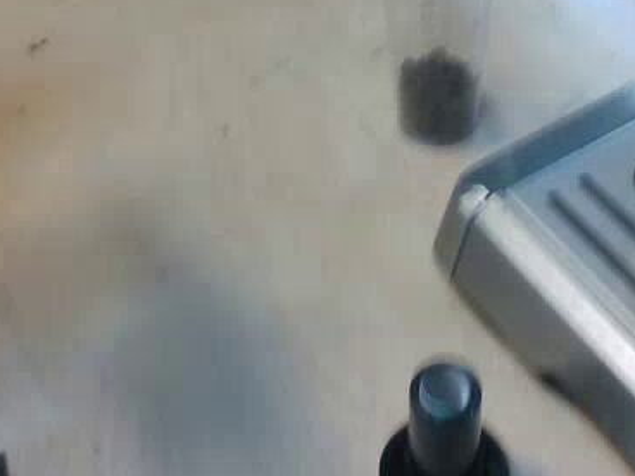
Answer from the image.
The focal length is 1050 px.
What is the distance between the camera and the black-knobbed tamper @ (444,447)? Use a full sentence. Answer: From the look of it, the black-knobbed tamper @ (444,447) is 36.5 centimeters from the camera.
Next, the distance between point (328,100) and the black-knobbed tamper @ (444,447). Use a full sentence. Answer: Between point (328,100) and the black-knobbed tamper @ (444,447), the distance is 23.8 centimeters.
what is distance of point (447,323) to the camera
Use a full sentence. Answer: The camera sees point (447,323) at a depth of 45.4 centimeters.
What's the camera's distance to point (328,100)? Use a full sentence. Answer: Point (328,100) is at a depth of 55.0 centimeters.
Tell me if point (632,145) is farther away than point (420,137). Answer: No.
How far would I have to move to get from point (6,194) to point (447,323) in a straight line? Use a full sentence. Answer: The segment joining point (6,194) and point (447,323) has a length of 23.3 centimeters.
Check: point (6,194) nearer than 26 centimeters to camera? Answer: No.
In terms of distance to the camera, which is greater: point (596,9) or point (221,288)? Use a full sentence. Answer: Between point (596,9) and point (221,288), the one lying at greater depth is point (596,9).
